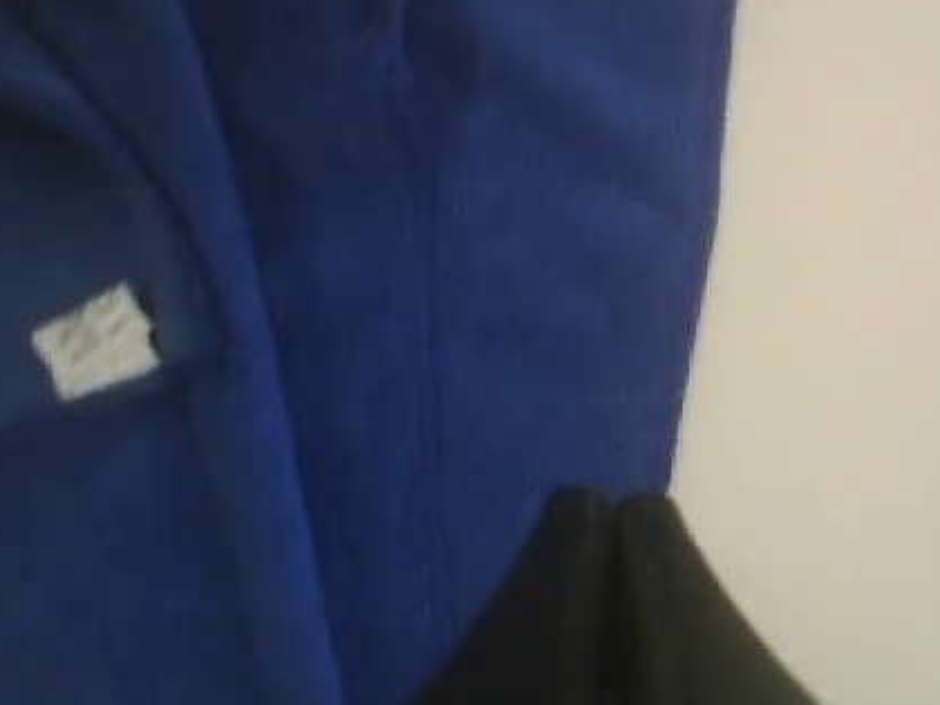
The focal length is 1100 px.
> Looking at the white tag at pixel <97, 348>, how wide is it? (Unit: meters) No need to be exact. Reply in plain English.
A grasp on the white tag at pixel <97, 348> requires a jaw opening of about 0.03 meters.
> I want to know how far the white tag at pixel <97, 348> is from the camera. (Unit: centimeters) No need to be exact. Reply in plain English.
The white tag at pixel <97, 348> appears at a camera distance of 26 centimeters.
